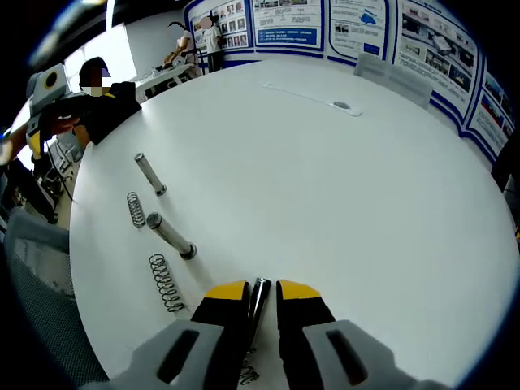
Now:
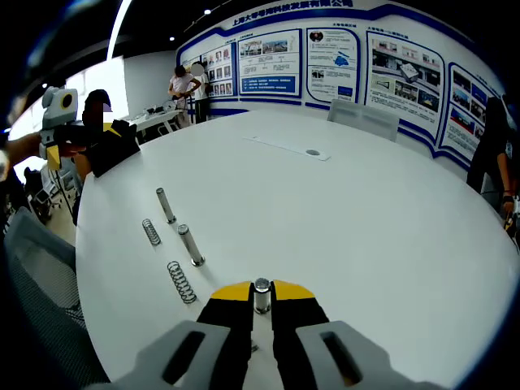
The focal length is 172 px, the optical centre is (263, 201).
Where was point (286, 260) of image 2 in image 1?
[307, 257]
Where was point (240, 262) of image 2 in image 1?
[242, 256]
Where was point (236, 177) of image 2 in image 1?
[245, 130]
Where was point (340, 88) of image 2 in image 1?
[366, 45]
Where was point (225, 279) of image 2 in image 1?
[221, 281]
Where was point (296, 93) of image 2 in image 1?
[317, 45]
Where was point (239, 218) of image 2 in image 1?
[245, 187]
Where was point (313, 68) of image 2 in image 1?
[336, 22]
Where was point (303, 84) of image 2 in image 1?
[325, 38]
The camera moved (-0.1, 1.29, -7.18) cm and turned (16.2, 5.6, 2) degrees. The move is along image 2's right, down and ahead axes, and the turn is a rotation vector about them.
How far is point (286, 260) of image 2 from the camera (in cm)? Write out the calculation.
Same point in image 1: (307, 257)
Lens distortion: small
Without the rotation = (307, 257) rotated by (-16.2, -5.6, -2) degrees = (297, 314)
Disparity in y = 314 - 260 = 54 px
Pixels from centre = 314 - 201 = 113 px
Depth = (focal length * move down - pixels from centre * move ahead) / disparity = (172 * 1.29 - 113 * (-7.18)) / 54 = (221.88 - (-811.34)) / 54 = 1033.22 / 54 = 19.1 cm
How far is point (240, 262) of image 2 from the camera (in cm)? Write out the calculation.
Same point in image 1: (242, 256)
Lens distortion: small
Without the rotation = (242, 256) rotated by (-16.2, -5.6, -2) degrees = (223, 320)
Disparity in y = 320 - 262 = 58 px
Pixels from centre = 320 - 201 = 119 px
Depth = (focal length * move down - pixels from centre * move ahead) / disparity = (172 * 1.29 - 119 * (-7.18)) / 58 = (221.88 - (-854.42)) / 58 = 1076.3 / 58 = 18.6 cm
